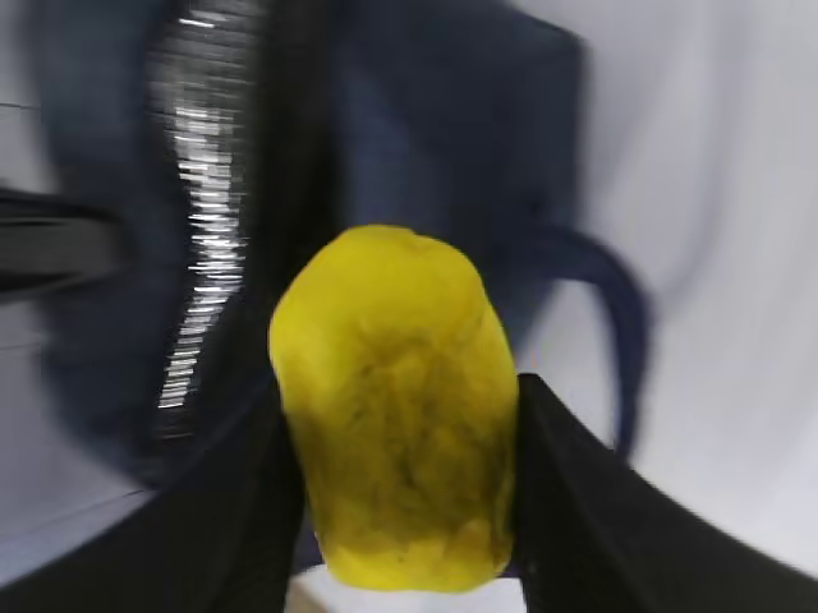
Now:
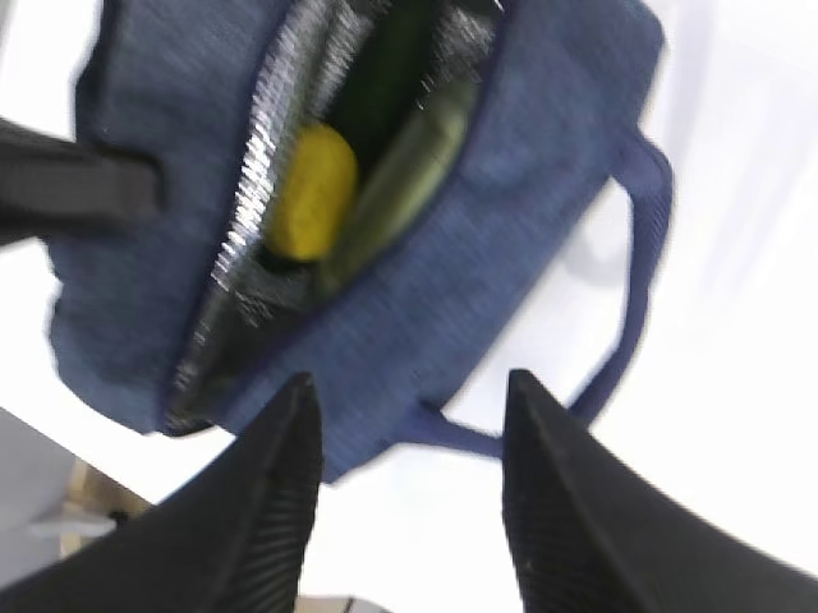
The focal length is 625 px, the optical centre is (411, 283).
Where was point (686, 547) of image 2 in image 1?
on the gripper
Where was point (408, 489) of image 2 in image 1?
hidden
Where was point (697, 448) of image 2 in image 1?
[723, 482]
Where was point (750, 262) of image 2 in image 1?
[795, 269]
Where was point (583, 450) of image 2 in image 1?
on the gripper
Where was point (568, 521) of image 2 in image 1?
on the gripper
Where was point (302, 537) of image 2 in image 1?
on the gripper
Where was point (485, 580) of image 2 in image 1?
[496, 591]
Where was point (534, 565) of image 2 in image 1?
on the gripper
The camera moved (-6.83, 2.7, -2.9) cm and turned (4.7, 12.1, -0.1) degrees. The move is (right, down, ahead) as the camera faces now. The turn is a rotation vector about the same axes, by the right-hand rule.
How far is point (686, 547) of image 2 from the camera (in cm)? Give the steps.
Match in image 1: it moves with the camera, so can't triangulate
Depth by eye ≈ 6.7 cm
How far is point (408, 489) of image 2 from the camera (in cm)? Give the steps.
Match in image 1: hidden, so can't triangulate
Depth by eye ≈ 38.6 cm
